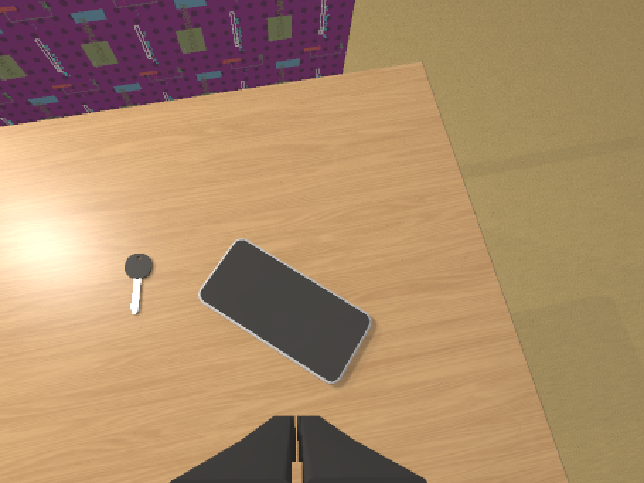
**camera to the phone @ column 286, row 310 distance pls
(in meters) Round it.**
0.36 m

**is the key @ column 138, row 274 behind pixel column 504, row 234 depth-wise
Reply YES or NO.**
NO

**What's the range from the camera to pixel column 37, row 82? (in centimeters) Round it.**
69 cm

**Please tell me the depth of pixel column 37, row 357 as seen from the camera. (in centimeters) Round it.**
34 cm

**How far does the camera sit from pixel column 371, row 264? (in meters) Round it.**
0.39 m

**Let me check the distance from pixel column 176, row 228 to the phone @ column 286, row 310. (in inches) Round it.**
5 in

